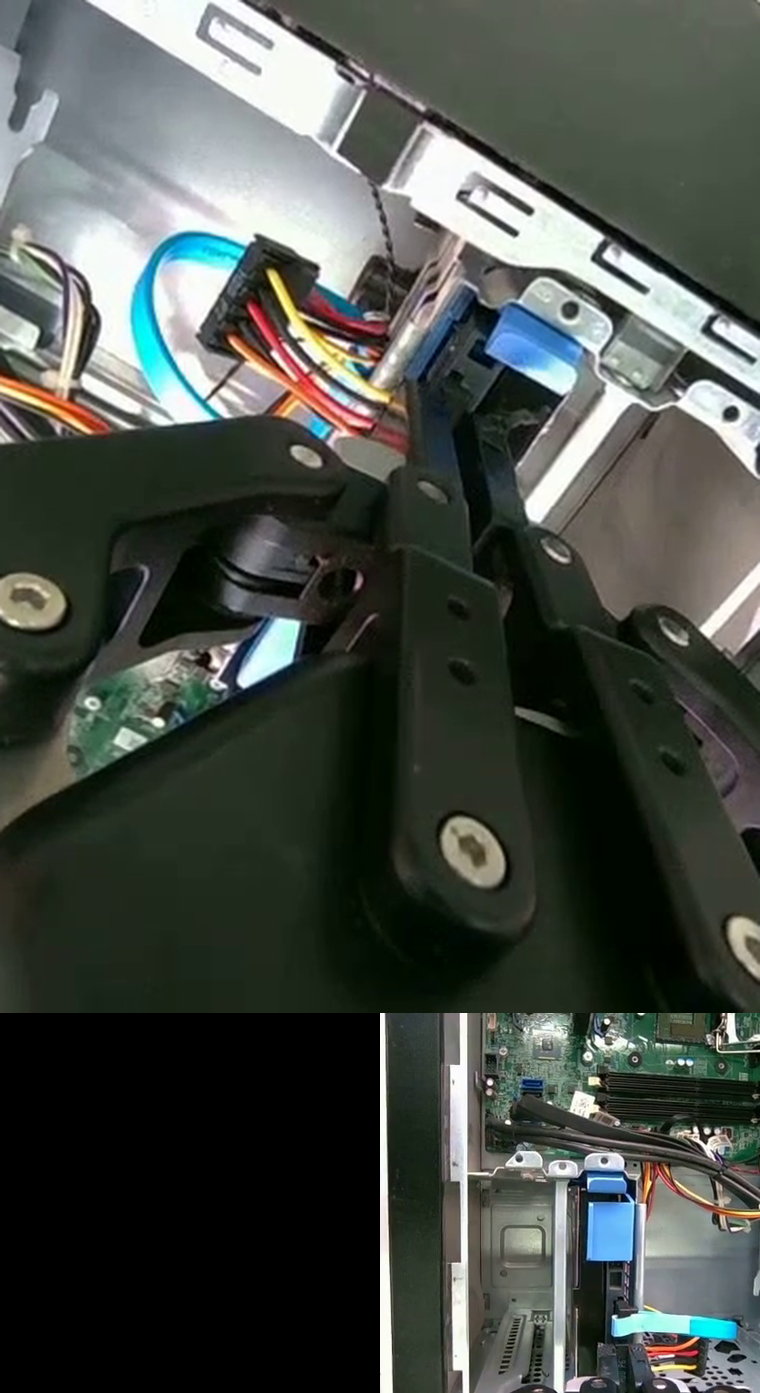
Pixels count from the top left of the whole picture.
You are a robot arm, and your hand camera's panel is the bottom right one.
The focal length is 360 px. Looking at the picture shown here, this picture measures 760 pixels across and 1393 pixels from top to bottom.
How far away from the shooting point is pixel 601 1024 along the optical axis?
0.938 ft

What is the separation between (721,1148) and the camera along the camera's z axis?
0.959 feet

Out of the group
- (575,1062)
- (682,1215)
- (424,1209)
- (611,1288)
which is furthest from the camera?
(682,1215)

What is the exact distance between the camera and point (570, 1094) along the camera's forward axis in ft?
0.958

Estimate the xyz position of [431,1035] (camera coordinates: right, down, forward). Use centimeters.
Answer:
(-5.0, -6.1, 13.5)

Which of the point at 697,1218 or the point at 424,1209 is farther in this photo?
the point at 697,1218

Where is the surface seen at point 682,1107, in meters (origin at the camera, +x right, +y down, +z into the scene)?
(0.092, -0.078, 0.289)

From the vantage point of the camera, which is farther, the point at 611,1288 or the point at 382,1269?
the point at 382,1269

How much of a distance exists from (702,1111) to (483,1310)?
24.2cm

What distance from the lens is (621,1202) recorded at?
0.164 meters

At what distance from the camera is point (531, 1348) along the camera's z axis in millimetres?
238

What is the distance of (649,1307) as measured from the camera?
0.316 metres

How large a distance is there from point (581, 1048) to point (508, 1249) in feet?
0.575

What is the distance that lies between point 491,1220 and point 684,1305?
0.619ft

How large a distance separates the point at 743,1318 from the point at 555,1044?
294 mm

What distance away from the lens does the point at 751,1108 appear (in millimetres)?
293

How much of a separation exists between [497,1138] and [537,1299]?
0.138m

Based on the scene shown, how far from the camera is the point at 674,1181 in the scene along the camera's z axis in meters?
0.238

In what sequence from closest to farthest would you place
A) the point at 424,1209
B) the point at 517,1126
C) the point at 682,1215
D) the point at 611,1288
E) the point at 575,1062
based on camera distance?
the point at 424,1209 → the point at 611,1288 → the point at 517,1126 → the point at 575,1062 → the point at 682,1215

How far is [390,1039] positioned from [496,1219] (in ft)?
0.617

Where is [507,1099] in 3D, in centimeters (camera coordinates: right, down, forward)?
(-4.8, -8.1, 28.9)

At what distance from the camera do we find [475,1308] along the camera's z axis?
0.852 ft

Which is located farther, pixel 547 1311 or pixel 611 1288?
pixel 547 1311
